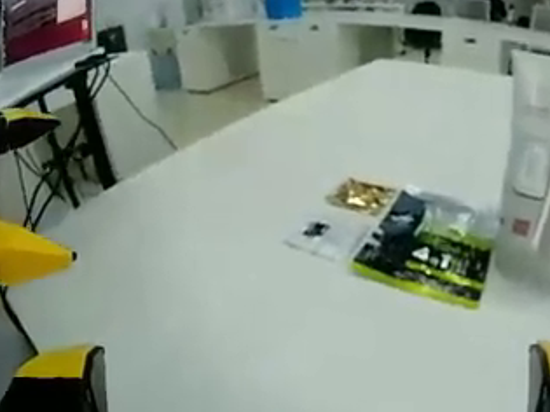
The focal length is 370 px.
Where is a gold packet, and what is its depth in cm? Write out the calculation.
Location: (360, 196)
Endpoints: (336, 189), (389, 203)
Size in the image = √((389 - 336)² + (203 - 189)²) = 55 px
Physical size ≈ 6.7 cm
Distance = focal length · physical size / size in the image = 370 · 6.7 / 55 = 45.1 cm
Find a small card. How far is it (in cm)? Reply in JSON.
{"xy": [318, 236], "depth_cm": 37.4}
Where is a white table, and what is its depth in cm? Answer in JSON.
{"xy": [330, 370], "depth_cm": 23.9}
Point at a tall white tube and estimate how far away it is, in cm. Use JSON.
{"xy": [535, 152], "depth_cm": 25.6}
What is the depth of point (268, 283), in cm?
31.9
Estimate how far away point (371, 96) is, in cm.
78.6
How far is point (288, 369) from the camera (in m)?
0.241
